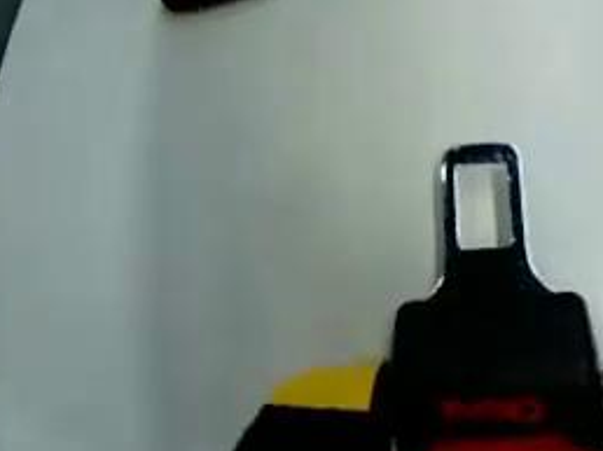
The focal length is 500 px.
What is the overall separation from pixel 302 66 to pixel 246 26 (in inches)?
1.20

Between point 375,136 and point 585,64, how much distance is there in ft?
0.23

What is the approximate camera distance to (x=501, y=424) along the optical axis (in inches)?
3.83

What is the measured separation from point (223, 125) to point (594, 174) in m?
0.12

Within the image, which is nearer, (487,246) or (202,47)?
(487,246)

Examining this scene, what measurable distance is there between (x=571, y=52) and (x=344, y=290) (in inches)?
4.00

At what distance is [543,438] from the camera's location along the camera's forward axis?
0.09 m

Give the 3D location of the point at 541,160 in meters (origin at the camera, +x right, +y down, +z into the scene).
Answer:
(0.068, -0.018, 0.129)

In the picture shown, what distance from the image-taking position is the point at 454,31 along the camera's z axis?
14.4 centimetres

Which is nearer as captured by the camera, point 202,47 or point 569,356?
point 569,356

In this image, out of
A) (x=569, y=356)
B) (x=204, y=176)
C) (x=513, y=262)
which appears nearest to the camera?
(x=569, y=356)

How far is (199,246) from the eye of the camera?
16.0 centimetres

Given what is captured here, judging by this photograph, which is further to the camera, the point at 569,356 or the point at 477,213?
the point at 477,213

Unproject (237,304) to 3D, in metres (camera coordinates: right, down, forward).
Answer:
(-0.021, 0.024, 0.152)

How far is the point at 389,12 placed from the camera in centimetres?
15.3

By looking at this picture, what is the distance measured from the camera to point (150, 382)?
0.16 meters

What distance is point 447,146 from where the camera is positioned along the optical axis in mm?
139

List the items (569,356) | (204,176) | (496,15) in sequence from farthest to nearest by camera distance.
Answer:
(204,176) → (496,15) → (569,356)

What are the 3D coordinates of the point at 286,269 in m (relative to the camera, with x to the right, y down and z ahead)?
(-0.005, 0.013, 0.149)

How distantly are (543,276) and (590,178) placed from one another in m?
0.03

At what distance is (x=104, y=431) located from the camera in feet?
0.54

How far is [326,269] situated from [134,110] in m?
0.10

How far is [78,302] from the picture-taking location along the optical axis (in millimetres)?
175
